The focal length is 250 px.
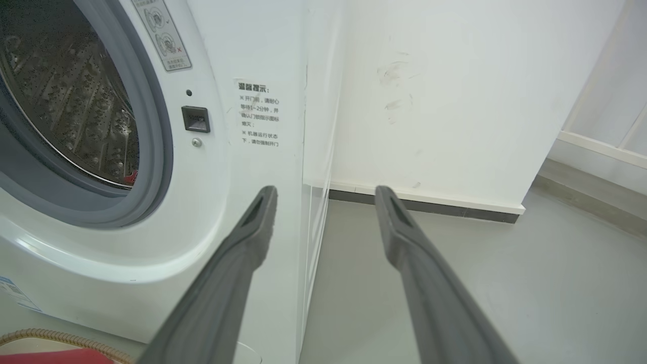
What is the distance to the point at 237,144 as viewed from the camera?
0.664 feet

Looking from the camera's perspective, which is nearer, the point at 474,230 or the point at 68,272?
the point at 68,272

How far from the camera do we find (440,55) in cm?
67.0

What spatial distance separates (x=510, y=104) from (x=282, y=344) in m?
0.83

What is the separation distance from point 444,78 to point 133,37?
28.63 inches

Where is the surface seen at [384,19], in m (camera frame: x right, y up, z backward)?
(0.165, 0.423, -0.651)

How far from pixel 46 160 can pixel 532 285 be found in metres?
1.10

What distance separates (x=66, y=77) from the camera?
1.671ft

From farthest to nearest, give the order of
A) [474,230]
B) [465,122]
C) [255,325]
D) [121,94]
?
1. [474,230]
2. [465,122]
3. [121,94]
4. [255,325]

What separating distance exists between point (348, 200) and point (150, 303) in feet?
2.27

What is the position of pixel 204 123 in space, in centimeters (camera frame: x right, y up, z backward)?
(-10.3, 4.9, -21.8)

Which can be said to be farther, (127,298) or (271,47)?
(127,298)

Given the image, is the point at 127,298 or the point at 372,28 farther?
the point at 372,28

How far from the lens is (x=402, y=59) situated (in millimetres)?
692

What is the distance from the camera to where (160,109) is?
0.22 m

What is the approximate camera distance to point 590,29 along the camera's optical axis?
57.8cm

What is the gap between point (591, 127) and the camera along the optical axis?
3.481 feet

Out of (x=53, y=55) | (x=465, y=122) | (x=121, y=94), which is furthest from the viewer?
(x=465, y=122)

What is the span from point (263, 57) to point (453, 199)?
0.87 metres

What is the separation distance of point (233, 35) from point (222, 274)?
0.512ft

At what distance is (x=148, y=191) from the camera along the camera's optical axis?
0.878 ft

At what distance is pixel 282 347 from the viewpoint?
0.38 m

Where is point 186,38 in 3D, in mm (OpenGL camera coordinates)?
(-102, 106, -184)
